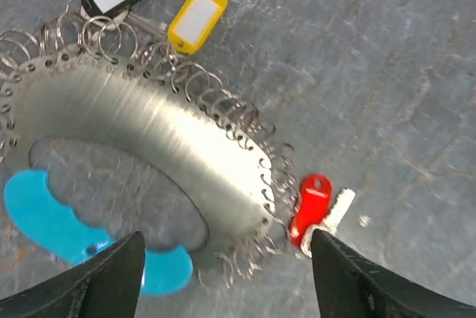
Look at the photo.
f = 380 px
Moving rightward in the image from the red-headed key seen at (316, 187), is the gripper heading away from or toward the yellow-tagged key seen at (205, 4)?
=> away from
Tap the yellow-tagged key seen at (205, 4) on its side farthest from the red-headed key seen at (316, 187). Does it scoot right or left as the camera sees it?
=> right
